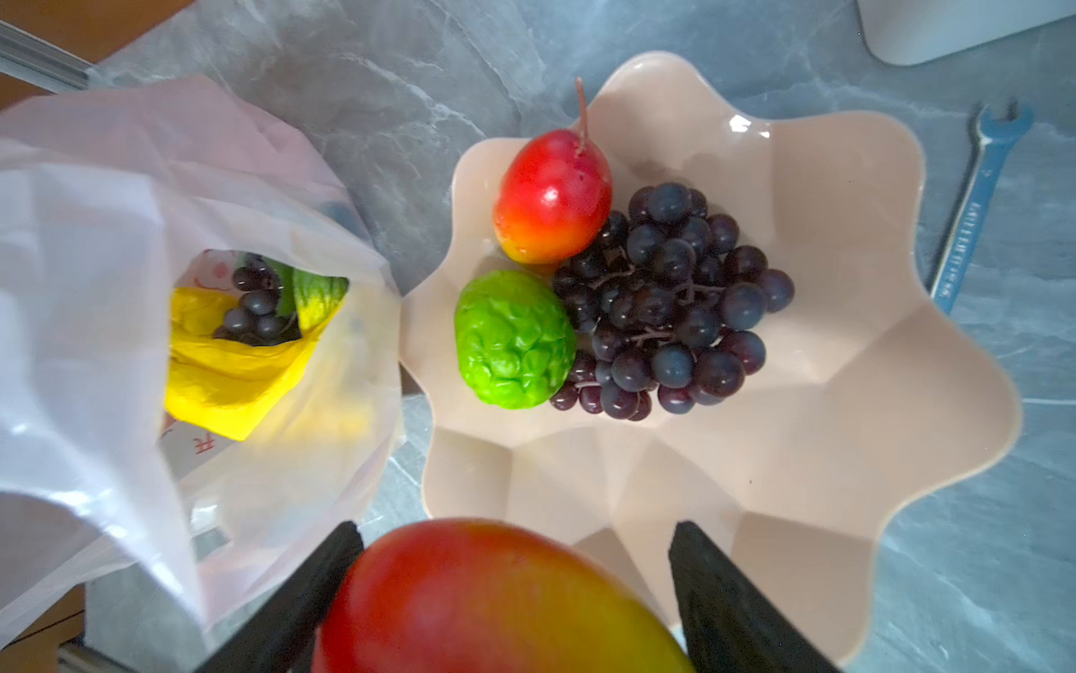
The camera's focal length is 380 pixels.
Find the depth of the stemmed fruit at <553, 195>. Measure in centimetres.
about 16.2cm
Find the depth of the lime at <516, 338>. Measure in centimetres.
about 17.7cm
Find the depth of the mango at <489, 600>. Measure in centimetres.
about 6.7cm
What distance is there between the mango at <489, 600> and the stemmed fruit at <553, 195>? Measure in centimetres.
about 13.8cm
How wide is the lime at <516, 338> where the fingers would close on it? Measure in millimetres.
about 61mm
